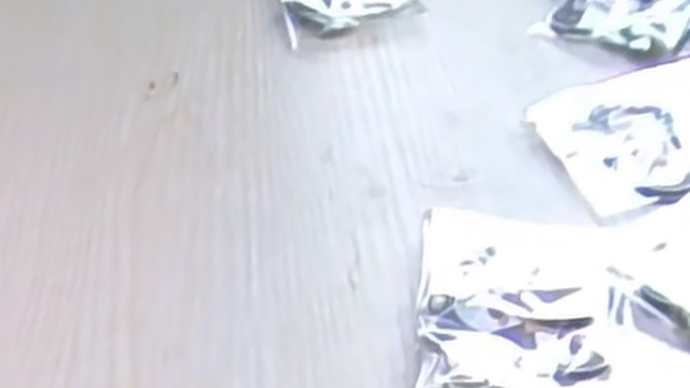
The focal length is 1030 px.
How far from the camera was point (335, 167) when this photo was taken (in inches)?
13.74

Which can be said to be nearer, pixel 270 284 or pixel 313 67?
pixel 270 284

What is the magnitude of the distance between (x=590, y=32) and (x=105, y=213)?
19.6 cm

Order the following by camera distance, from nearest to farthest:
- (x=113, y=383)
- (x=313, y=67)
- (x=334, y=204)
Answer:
(x=113, y=383) < (x=334, y=204) < (x=313, y=67)

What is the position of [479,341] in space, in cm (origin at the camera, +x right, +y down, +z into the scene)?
(3.6, 4.0, 28.0)

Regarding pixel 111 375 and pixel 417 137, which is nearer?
pixel 111 375

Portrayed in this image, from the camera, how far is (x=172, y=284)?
0.319 meters

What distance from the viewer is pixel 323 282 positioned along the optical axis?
30.9cm

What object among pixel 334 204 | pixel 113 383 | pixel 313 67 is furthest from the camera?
pixel 313 67

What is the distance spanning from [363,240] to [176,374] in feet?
0.237

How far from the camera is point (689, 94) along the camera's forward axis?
36.0cm

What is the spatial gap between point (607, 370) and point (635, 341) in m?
0.013

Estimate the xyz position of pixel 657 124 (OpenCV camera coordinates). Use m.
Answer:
(0.106, -0.024, 0.352)

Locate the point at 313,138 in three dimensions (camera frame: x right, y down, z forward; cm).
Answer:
(-1.1, -2.0, 36.6)

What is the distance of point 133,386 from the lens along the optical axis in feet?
0.940

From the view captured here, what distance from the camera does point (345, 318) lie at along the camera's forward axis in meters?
0.299

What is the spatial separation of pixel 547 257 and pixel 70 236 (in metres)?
0.153

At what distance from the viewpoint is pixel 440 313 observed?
0.290 m

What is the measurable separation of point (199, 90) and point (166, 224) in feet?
0.255

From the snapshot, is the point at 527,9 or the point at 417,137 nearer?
the point at 417,137

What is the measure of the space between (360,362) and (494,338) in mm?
37

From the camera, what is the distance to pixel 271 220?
0.336m

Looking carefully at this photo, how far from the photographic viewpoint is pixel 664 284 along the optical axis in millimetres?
296
